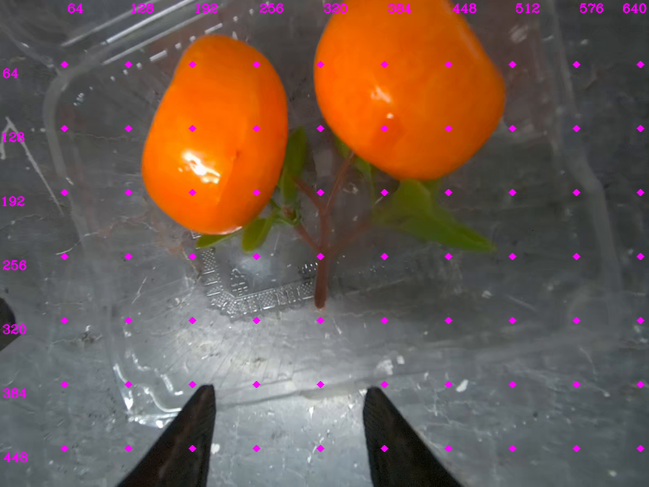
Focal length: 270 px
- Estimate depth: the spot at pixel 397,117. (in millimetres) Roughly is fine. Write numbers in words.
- eighty-eight millimetres
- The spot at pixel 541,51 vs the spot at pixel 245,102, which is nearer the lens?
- the spot at pixel 245,102
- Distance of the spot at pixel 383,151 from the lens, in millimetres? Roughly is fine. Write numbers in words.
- ninety-six millimetres
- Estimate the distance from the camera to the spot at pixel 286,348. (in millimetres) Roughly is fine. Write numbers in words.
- one hundred fifty millimetres
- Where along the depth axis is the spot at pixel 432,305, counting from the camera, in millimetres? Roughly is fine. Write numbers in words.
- one hundred forty-five millimetres
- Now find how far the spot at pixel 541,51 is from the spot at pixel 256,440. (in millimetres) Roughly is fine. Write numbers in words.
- two hundred thirty-two millimetres
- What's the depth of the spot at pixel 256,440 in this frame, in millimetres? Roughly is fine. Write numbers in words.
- one hundred fifty-four millimetres
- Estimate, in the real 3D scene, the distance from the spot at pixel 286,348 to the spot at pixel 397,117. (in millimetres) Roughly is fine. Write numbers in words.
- one hundred nineteen millimetres
